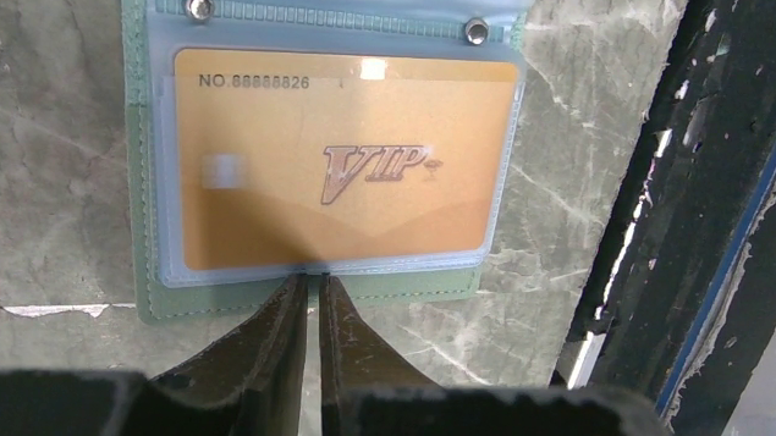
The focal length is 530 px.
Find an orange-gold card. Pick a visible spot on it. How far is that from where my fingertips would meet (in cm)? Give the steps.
Where the fingertips would meet: at (313, 286), depth ≈ 14.9 cm
Orange-gold card: at (341, 148), depth ≈ 13.1 cm
Ahead = object depth - fingertip depth = 13.1 - 14.9 = -1.8 cm
Right of the fingertips ≈ 0.8 cm
Down from the fingertips ≈ -3.6 cm
Distance = √(ahead² + right² + down²) = √((-1.8)² + 0.8² + (-3.6)²) = 4.1 cm
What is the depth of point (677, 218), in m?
0.202
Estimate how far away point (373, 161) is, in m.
0.135
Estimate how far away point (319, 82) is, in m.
0.123
